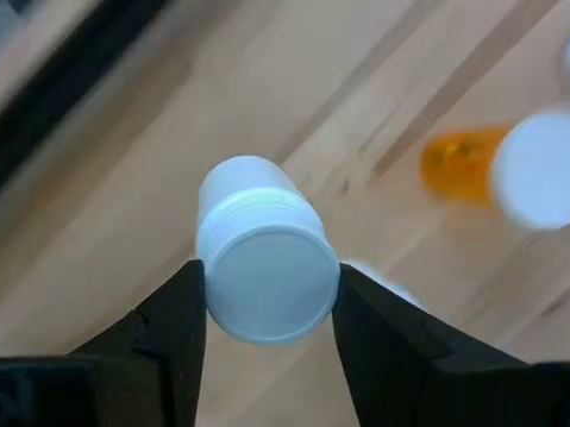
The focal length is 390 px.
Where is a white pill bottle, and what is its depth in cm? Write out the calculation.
Position in the image: (261, 257)
Edges: (203, 261), (325, 237)
Size in the image = √((325 − 203)² + (261 − 237)²) = 124 px
True size ≈ 3.0 cm
Distance from the camera = focal length × true size ÷ size in the image = 390 × 3.0 ÷ 124 = 9.4 cm
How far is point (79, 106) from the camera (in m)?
0.192
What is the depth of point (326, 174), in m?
0.208
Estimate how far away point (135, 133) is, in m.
0.196
